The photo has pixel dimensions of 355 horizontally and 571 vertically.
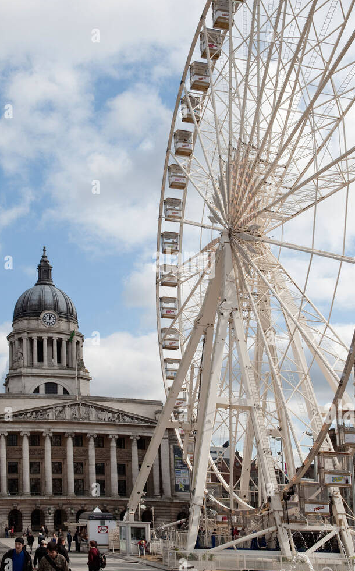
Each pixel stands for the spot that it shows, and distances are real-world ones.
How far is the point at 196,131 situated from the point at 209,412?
1753 cm

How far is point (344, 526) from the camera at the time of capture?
1494 inches

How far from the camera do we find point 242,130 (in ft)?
138

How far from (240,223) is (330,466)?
12.7 m

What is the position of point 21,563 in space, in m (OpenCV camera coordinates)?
(-2.82, 5.00, 16.18)

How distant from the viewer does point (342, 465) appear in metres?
35.8

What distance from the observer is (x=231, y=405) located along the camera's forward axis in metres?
42.7

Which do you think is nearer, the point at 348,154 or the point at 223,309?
the point at 348,154

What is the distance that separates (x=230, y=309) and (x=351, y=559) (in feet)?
42.1

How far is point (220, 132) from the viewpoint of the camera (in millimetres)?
44809

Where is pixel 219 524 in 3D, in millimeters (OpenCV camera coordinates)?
(2163, 12397, 46574)

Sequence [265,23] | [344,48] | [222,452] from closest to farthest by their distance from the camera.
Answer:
[344,48] < [265,23] < [222,452]

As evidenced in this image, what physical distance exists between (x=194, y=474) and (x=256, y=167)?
1435cm

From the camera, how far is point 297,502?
37.5 metres

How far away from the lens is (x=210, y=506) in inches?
2166

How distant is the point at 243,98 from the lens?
42027 millimetres

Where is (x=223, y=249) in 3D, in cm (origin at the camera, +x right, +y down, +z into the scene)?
(221, -171, 4337)

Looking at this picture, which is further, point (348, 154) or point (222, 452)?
point (222, 452)

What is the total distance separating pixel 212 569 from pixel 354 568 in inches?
229

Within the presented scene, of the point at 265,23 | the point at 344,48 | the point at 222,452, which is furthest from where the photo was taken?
the point at 222,452

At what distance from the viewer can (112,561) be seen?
4729 centimetres

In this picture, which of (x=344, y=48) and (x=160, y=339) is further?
(x=160, y=339)

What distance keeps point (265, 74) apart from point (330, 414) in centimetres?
1584
